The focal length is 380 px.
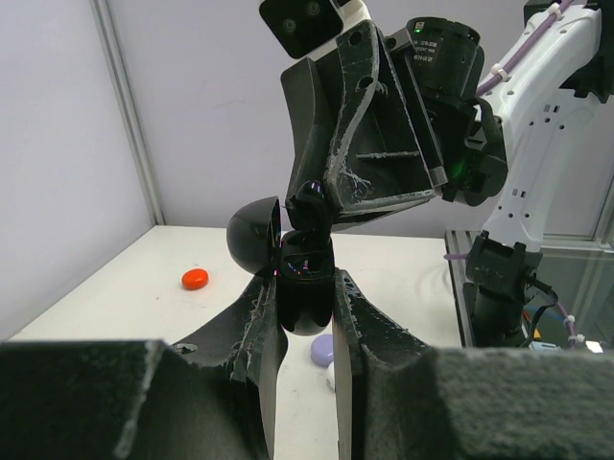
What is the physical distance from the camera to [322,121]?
0.189 m

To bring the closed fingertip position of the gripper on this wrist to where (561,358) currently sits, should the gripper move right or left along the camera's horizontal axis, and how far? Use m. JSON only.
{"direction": "right", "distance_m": 0.022}

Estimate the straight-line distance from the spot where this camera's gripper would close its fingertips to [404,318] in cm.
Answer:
47.7

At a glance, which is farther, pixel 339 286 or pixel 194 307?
pixel 194 307

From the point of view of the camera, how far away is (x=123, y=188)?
86.8 centimetres

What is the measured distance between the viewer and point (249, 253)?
0.124 meters

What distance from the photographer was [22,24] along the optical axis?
623 millimetres

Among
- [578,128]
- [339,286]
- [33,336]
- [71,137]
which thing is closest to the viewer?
[339,286]

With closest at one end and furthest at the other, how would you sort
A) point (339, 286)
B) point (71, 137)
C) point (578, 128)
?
point (339, 286) < point (578, 128) < point (71, 137)

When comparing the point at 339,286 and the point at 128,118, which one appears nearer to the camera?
the point at 339,286

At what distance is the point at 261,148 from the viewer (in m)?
0.845

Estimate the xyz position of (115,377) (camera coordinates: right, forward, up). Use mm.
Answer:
(-17, 32, -12)

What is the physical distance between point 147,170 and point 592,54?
2.883 ft

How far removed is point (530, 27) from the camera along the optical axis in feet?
1.267

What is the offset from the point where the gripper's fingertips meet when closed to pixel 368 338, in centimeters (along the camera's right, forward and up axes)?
(1.3, -6.8, -0.5)

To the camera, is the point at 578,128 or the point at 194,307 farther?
the point at 194,307

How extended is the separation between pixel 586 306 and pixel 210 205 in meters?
0.839

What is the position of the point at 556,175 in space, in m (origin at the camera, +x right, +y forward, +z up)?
(0.300, 0.447, 0.070)

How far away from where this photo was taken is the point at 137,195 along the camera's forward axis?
3.020ft

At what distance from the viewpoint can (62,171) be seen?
2.333ft

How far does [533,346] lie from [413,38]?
0.456 meters

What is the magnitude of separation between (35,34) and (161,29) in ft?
0.751

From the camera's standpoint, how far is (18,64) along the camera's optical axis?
0.619 m

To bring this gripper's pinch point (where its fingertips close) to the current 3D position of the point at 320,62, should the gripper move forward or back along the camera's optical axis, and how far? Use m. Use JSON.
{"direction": "forward", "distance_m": 0.062}

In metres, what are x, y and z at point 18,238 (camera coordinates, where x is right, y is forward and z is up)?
(-0.491, 0.632, -0.008)

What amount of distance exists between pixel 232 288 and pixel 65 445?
0.676 metres

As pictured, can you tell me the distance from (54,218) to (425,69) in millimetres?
712
